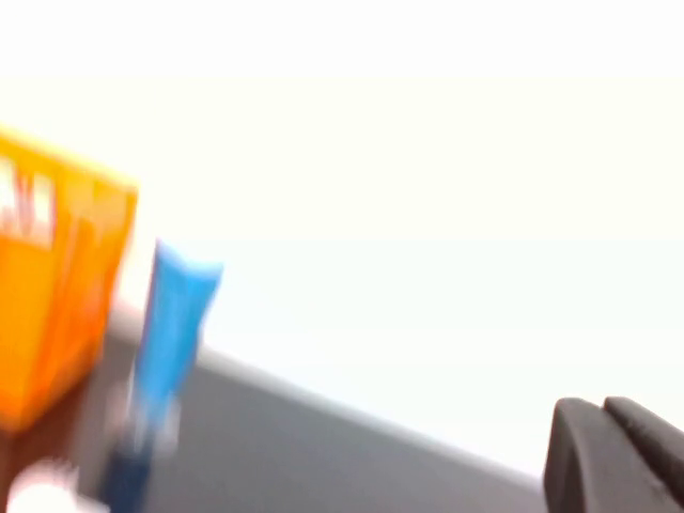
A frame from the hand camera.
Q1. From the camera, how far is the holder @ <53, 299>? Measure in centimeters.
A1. 40

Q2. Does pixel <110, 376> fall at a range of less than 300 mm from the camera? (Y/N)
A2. N

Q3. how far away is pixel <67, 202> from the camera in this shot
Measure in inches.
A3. 18

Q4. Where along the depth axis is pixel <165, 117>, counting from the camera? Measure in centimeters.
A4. 55

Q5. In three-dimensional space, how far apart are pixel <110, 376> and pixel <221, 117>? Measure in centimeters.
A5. 23

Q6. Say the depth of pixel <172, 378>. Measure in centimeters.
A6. 44

